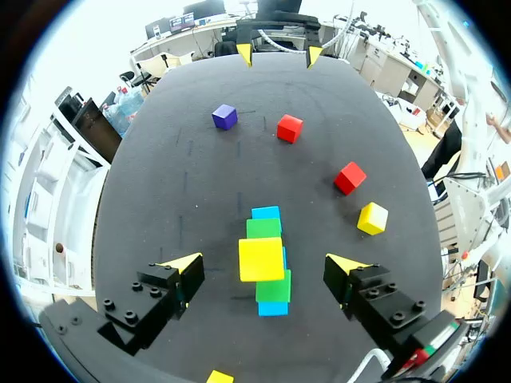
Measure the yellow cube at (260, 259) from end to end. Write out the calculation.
Actual size ≈ 3.1 cm
Edges: (239, 260), (283, 258)
Apparent size = sqrt((283 - 239)^2 + (260 - 258)^2) = 44 px
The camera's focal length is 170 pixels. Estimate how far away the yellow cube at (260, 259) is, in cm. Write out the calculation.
Distance = focal length * actual size / apparent size = 170 * 3.1 / 44 = 12.0 cm
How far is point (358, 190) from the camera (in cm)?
22.9
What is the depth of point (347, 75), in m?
0.379
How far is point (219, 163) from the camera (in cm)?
24.9
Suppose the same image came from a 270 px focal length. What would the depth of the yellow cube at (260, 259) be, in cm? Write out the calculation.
Distance = focal length * actual size / apparent size = 270 * 3.1 / 44 = 19.0 cm
